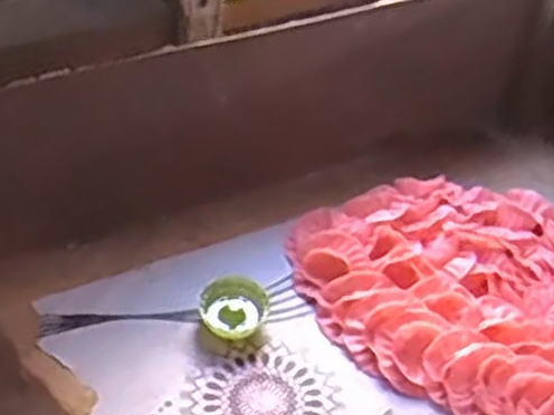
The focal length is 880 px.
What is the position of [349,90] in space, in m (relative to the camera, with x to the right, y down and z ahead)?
(0.076, -0.123, 0.968)

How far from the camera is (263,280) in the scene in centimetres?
81.9

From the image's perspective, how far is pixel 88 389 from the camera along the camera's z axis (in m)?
0.717

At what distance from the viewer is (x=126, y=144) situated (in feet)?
3.073

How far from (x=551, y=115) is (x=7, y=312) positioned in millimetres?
585

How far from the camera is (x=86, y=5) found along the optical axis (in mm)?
879

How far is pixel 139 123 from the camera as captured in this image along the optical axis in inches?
36.92

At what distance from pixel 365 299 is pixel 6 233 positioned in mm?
360

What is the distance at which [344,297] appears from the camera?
784mm

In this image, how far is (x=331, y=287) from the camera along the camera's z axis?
2.606 ft

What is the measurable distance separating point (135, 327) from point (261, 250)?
14.0 centimetres

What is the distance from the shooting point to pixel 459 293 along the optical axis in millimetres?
784

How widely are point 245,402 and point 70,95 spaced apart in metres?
0.378

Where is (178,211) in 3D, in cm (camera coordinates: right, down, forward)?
(-10.7, 0.5, 95.2)

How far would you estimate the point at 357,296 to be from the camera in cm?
77.8

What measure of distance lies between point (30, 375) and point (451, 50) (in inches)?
21.01

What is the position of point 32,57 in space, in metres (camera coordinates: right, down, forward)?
(-0.242, -0.147, 0.882)
